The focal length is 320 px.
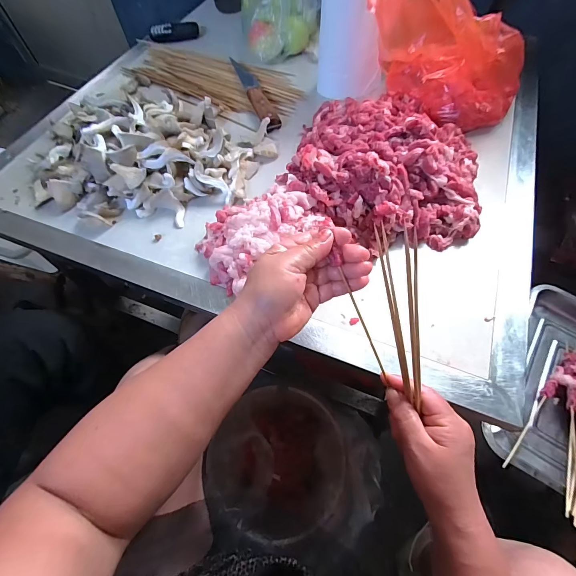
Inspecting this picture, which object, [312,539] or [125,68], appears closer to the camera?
[312,539]

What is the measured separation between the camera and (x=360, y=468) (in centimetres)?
49.6

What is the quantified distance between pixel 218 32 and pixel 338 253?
2.506 ft

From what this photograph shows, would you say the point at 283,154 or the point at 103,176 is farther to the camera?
the point at 283,154

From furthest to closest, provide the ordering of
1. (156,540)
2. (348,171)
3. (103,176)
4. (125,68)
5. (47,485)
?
(125,68)
(103,176)
(348,171)
(156,540)
(47,485)

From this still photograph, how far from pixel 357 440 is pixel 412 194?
1.363 ft

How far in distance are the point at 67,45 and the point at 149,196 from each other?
5.220ft

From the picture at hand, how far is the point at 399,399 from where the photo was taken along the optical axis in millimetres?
314

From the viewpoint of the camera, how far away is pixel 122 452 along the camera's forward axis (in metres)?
0.234

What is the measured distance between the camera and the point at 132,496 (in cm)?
24.2

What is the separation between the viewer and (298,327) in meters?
0.302

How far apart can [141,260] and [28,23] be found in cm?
172.2

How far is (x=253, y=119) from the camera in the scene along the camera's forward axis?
58.3 centimetres

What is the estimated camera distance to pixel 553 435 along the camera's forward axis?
0.495 meters

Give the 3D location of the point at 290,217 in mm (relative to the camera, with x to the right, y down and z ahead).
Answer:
(3, -91, 407)

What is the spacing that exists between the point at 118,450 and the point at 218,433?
1.156 feet

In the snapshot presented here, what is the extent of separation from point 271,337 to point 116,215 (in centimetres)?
34.3

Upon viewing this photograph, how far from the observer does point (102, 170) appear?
46.1 cm

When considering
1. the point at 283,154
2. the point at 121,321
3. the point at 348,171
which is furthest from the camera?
the point at 121,321

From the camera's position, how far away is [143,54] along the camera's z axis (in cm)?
71.7

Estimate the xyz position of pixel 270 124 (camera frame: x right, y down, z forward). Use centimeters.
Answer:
(-3.1, -28.5, 54.9)

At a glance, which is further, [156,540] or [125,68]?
[125,68]

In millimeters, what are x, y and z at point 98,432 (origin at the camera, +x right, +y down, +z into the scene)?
(-142, 109, 237)
